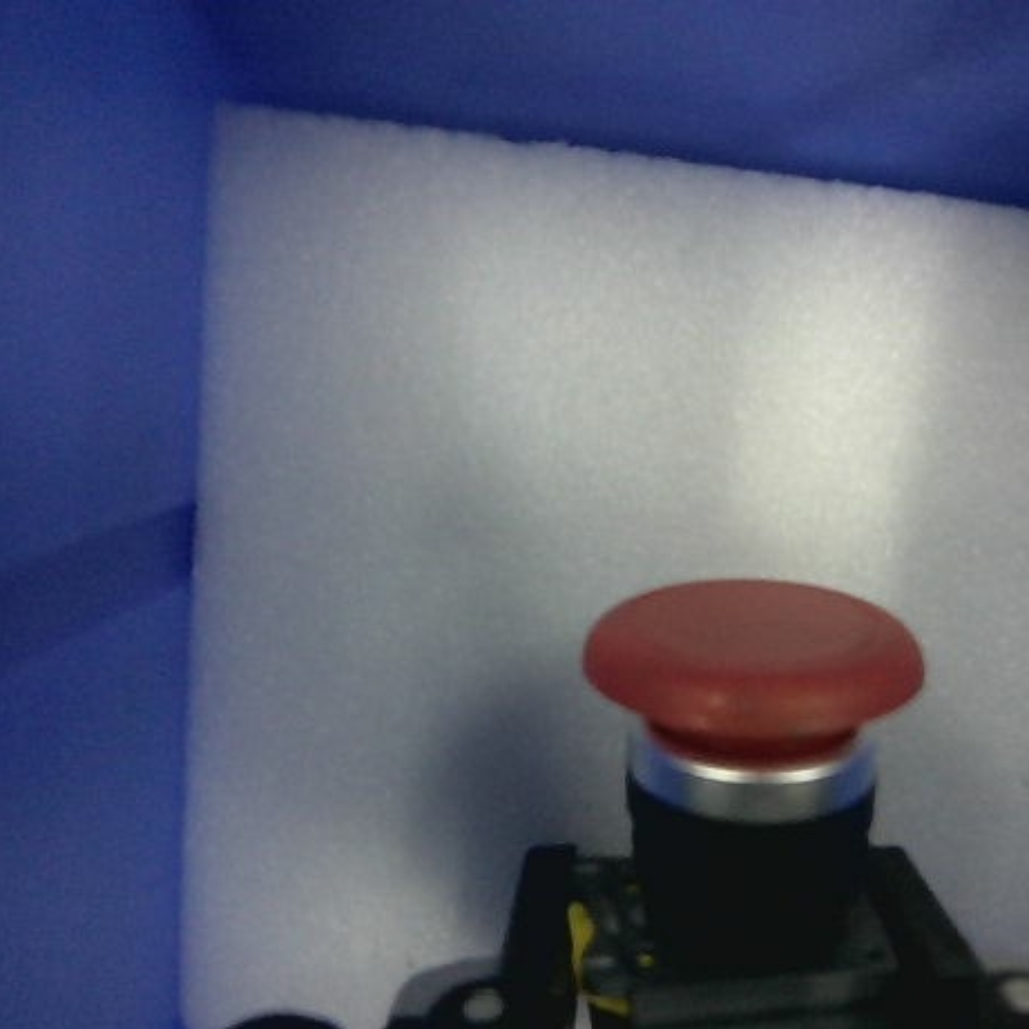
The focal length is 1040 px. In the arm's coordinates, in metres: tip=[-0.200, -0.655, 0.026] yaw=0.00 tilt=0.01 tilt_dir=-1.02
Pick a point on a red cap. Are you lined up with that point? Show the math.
Red cap: at (742, 670)
Going straight down, the gripper lands at: (716, 909)
Offset right in the image ≈ 0.002 m
Offset up in the image ≈ 0.045 m
Image right, in the arm's axes = (cos(yaw), sin(yaw)) = (cos(0.00), sin(0.00)) = (1.000, 0.000)
Image up, in the arm's axes = (-sin(yaw), cos(yaw)) = (0.000, 1.000)
Move = offset right * image right + offset up * image up = 0.002 * (1.000, 0.000) + 0.045 * (0.000, 1.000) = (0.002, 0.045) m
Goal = tip + move = (-0.200, -0.655) + (0.002, 0.045) = (-0.198, -0.610) m
Distance to move = sqrt(0.002^2 + 0.045^2) = 0.045 m
Lined up (within 0.02 m)? 0.045 >= 0.02, so no
